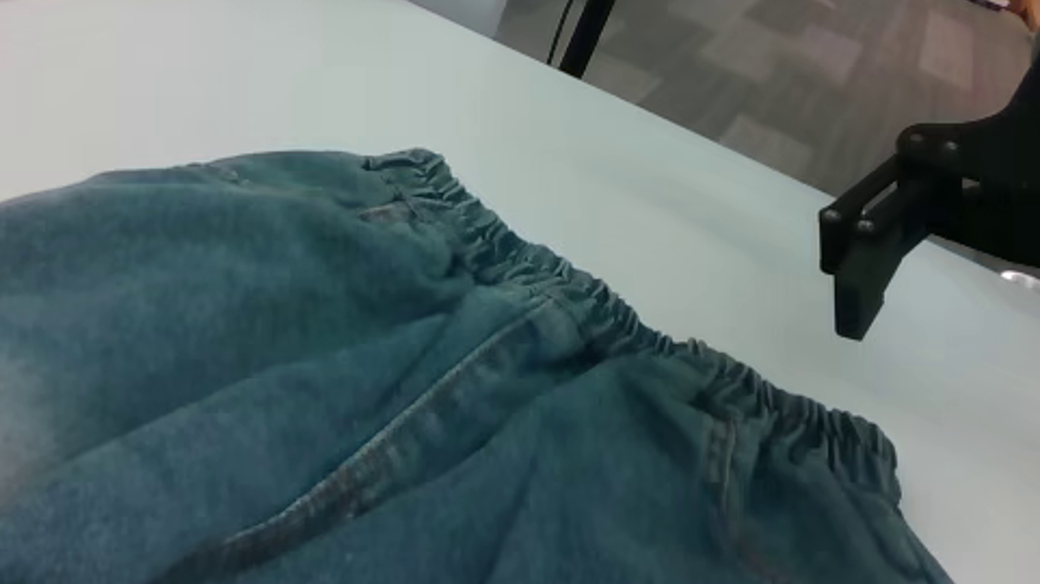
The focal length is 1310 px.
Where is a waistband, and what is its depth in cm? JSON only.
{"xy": [574, 290], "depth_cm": 47.1}
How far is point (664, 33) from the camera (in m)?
3.526
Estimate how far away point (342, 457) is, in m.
0.341
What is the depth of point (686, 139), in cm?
78.2
